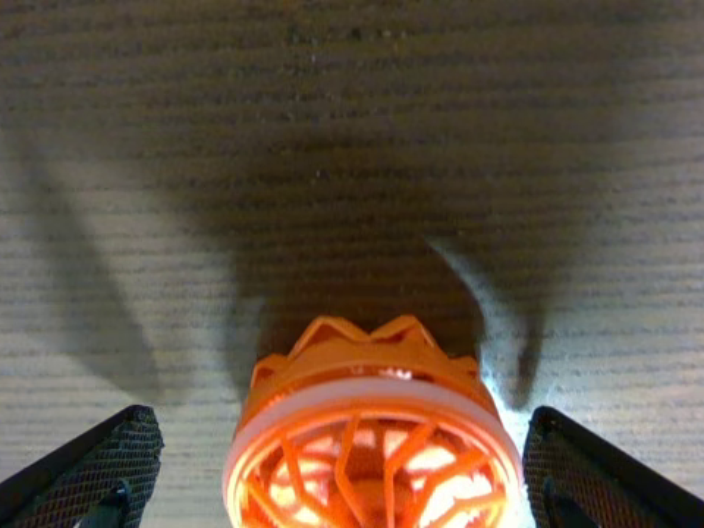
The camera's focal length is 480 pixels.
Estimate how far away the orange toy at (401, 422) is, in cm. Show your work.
Real size ≈ 4.2 cm
Endpoints: (239, 422), (499, 422)
Apparent size = 499 − 239 = 260 px
Depth = focal length × real size / apparent size = 480 × 4.2 / 260 = 7.8 cm
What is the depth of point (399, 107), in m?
0.07
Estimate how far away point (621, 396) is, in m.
0.10
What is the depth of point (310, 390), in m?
0.07
